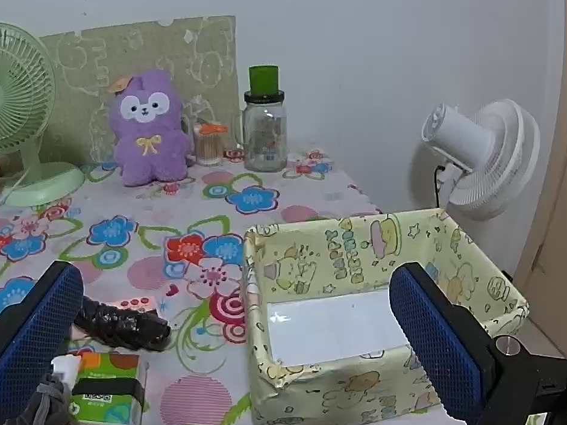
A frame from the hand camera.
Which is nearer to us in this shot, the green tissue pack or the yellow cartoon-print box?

The yellow cartoon-print box.

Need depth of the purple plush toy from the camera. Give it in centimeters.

~63.6 centimeters.

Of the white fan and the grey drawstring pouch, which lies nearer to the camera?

The grey drawstring pouch.

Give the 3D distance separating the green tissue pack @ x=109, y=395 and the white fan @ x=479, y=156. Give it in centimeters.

~78.8 centimeters.

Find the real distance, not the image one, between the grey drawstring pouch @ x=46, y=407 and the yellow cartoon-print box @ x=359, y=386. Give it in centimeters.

~21.0 centimeters.

